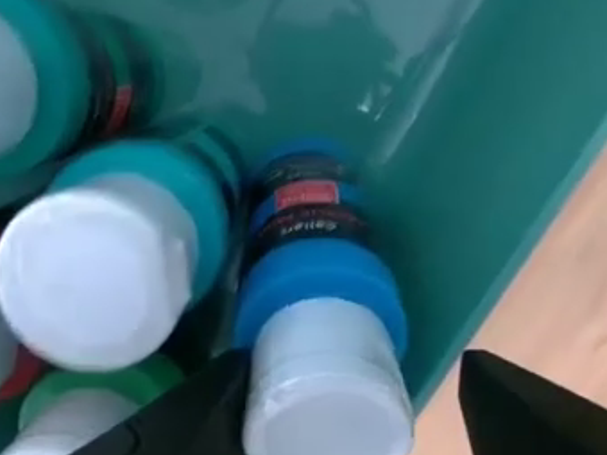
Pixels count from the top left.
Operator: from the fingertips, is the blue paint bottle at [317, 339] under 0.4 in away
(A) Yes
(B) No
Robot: B
